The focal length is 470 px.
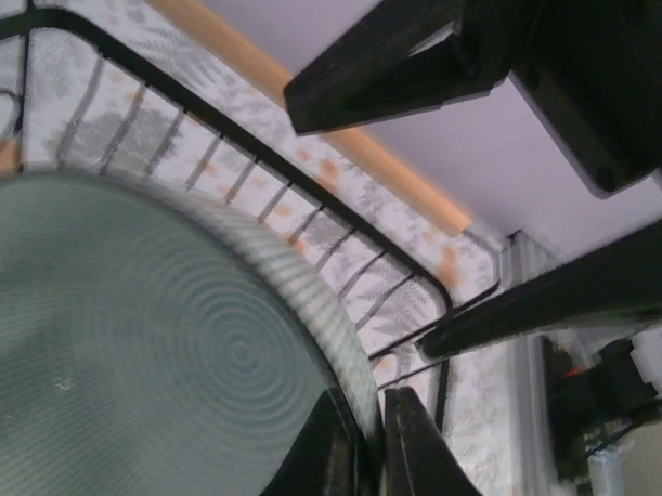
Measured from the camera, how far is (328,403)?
82 mm

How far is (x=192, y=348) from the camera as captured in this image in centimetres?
14.5

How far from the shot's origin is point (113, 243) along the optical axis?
0.13 m

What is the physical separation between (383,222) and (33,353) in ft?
1.56

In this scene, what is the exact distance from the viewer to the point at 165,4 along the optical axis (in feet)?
0.85

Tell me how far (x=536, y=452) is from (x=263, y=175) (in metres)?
0.43

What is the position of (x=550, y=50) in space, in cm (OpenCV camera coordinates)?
(6.4, -5.8, 13.2)

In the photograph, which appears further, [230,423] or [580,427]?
[580,427]

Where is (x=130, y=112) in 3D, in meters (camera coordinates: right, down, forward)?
(-0.192, -0.131, 0.458)

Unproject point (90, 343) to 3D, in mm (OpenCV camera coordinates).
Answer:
(-72, 29, 144)

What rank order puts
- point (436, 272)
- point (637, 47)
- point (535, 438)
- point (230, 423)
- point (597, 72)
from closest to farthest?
point (637, 47) → point (597, 72) → point (230, 423) → point (535, 438) → point (436, 272)

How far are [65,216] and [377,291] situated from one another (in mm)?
417

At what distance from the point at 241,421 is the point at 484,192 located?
0.68 m

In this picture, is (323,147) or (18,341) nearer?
(18,341)

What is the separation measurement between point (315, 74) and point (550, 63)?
7.2cm

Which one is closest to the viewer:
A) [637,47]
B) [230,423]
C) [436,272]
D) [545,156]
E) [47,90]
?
[637,47]

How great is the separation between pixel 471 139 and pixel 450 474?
0.68 meters

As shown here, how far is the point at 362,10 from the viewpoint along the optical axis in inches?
23.59

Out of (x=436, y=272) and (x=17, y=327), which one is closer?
(x=17, y=327)

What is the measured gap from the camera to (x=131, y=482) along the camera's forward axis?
0.469 feet

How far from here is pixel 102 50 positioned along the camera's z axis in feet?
0.92

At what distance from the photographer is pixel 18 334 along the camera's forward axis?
0.449 ft

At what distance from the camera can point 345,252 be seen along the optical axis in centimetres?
51.8
